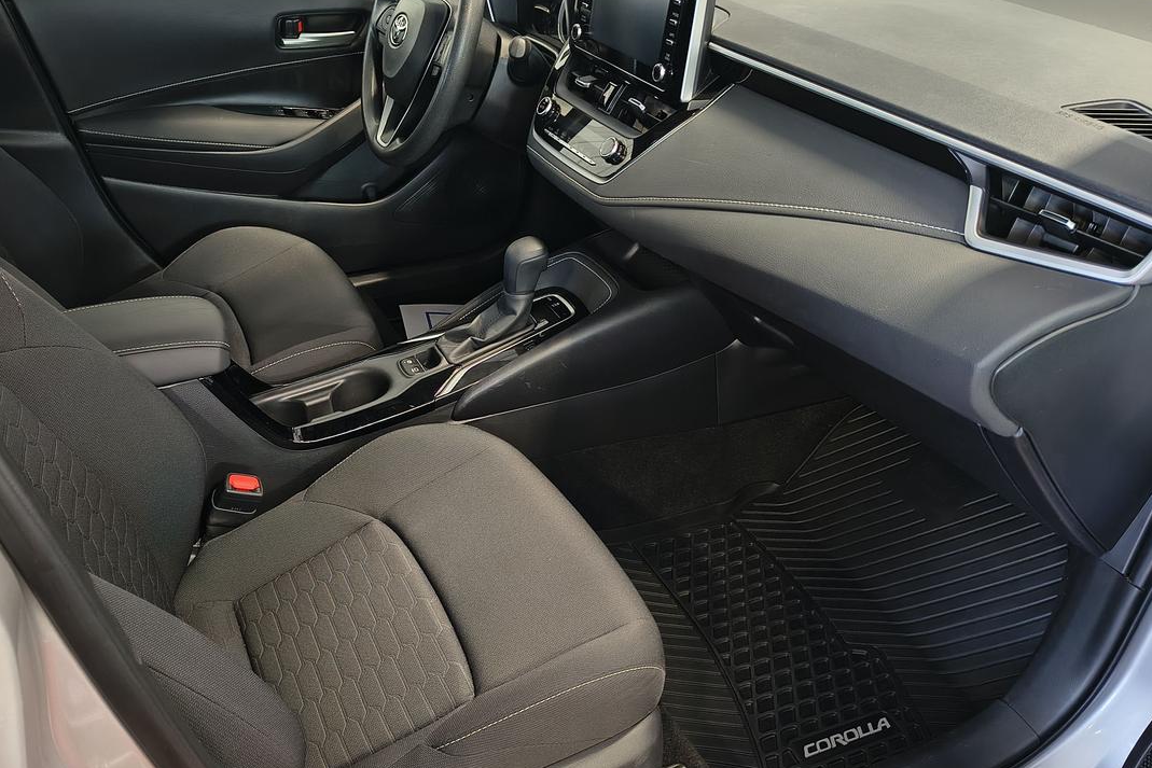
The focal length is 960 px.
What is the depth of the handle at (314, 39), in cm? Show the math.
Endpoints: (280, 42), (357, 38)
True size ~ 13.6 cm
Size in the image = sqrt((357 - 280)**2 + (42 - 38)**2) = 77 px
Depth = focal length * true size / size in the image = 960 * 13.6 / 77 = 169.6 cm
